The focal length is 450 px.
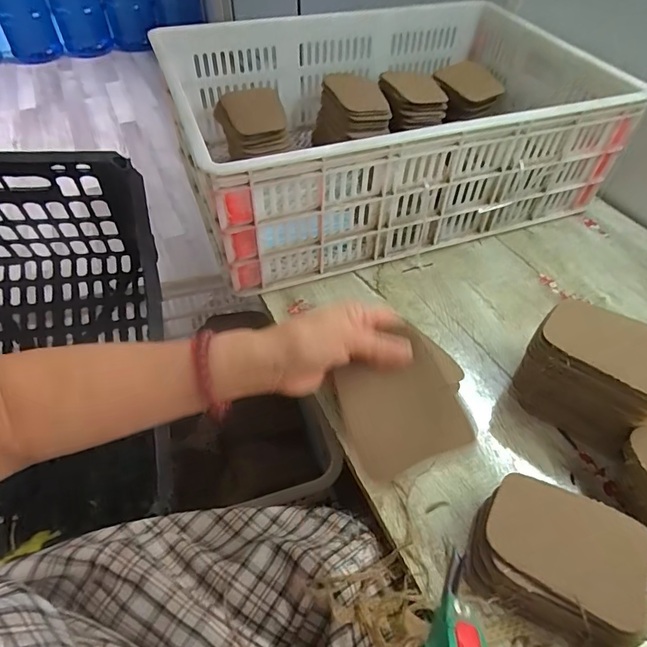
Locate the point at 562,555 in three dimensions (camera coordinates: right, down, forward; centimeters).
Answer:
(18.8, 18.2, 34.7)

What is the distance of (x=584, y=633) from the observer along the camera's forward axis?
0.335m

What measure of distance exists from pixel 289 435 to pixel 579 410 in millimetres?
435

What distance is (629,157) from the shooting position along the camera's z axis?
0.682 meters

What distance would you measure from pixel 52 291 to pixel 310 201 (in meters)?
0.517

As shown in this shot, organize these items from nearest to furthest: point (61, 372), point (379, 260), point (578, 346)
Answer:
point (61, 372) < point (578, 346) < point (379, 260)

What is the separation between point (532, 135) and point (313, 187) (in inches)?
11.84

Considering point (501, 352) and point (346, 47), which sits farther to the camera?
point (346, 47)

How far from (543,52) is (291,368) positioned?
75.0 cm

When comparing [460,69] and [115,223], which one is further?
[460,69]

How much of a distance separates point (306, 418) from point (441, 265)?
32.1 cm

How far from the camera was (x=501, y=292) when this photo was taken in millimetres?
614

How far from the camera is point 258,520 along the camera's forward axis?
17.35 inches

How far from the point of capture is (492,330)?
1.846 feet

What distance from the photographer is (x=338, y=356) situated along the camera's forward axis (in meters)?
0.338

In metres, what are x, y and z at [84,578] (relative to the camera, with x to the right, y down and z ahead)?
(-0.198, 0.212, 0.376)

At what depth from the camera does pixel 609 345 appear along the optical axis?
414mm

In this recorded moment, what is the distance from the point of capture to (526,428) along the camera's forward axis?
47.4 cm

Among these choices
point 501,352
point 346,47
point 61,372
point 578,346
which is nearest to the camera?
point 61,372

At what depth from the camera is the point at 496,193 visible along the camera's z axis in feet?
2.081

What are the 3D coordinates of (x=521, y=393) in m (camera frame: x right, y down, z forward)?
(0.218, 0.077, 0.489)

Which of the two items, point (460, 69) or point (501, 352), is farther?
point (460, 69)

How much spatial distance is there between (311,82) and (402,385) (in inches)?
28.04
